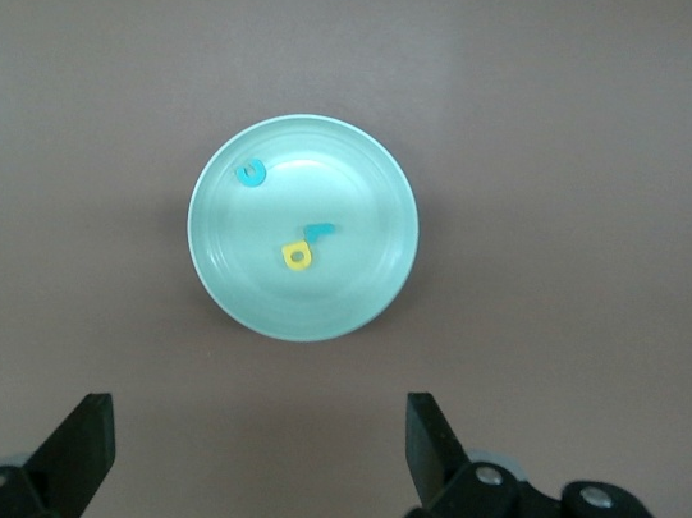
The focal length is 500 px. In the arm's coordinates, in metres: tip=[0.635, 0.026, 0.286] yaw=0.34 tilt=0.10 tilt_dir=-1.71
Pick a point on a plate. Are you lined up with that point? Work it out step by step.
Plate: pixel (302, 223)
Where the gripper would land: (297, 228)
Gap right in the image ≈ 0.005 m
Gap up in the image ≈ 0.005 m
Image right, in the arm's axes = (cos(yaw), sin(yaw)) = (cos(0.34), sin(0.34)) = (0.943, 0.333)
Image up, in the arm's axes = (-sin(yaw), cos(yaw)) = (-0.333, 0.943)
Move = gap right × image right + gap up × image up = 0.005 × (0.943, 0.333) + 0.005 × (-0.333, 0.943) = (0.003, 0.006) m
New position = tip + move = (0.635, 0.026) + (0.003, 0.006) = (0.638, 0.032) m
Distance to move = √(0.003² + 0.006²) = 0.007 m
Lined up (within 0.02 m)? 0.007 < 0.02, so yes
